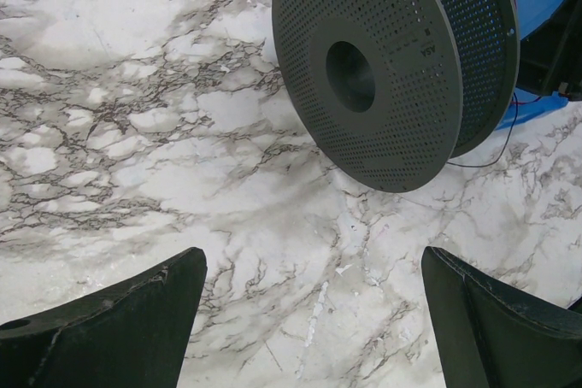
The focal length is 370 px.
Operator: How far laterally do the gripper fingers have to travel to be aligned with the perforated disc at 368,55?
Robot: My estimate is 3.3 cm right.
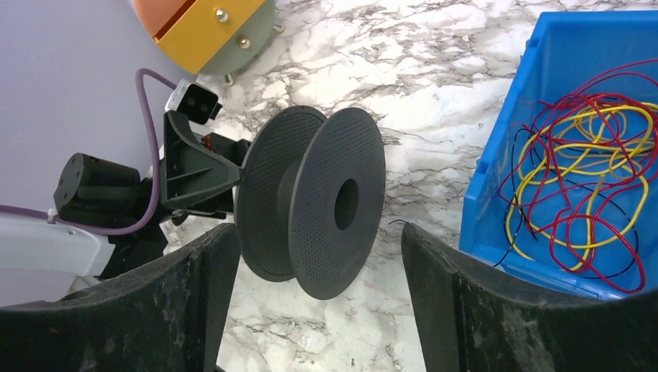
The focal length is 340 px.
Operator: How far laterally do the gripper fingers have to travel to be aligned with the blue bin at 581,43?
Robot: My estimate is 24.3 cm right.
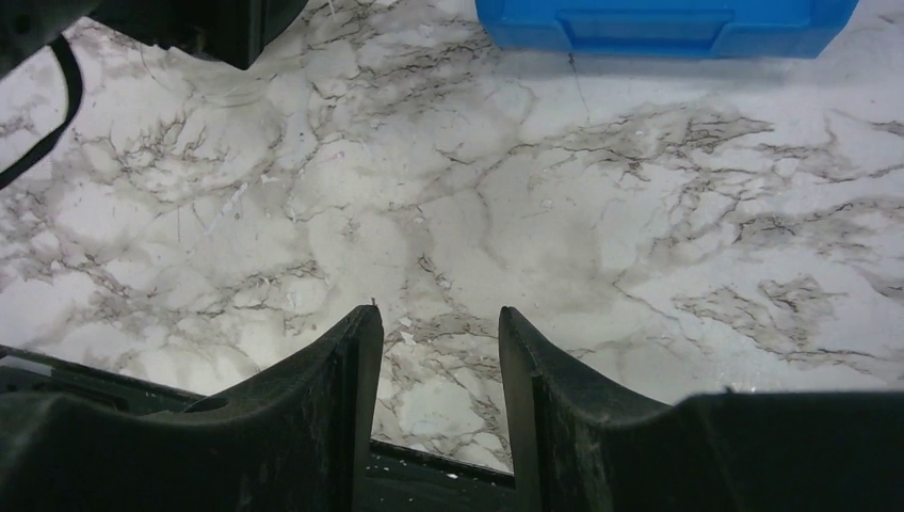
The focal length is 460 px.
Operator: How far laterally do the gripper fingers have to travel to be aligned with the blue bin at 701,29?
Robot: My estimate is 11.5 cm right.
